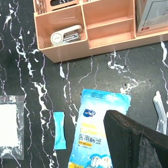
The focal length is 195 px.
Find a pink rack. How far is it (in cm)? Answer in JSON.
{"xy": [107, 45], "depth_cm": 34.6}
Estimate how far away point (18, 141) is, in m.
0.411
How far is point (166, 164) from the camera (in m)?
0.069
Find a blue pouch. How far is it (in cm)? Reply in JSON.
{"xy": [99, 138], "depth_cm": 35.8}
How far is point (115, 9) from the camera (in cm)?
34.4
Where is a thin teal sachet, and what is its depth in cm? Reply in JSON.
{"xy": [59, 130], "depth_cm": 38.9}
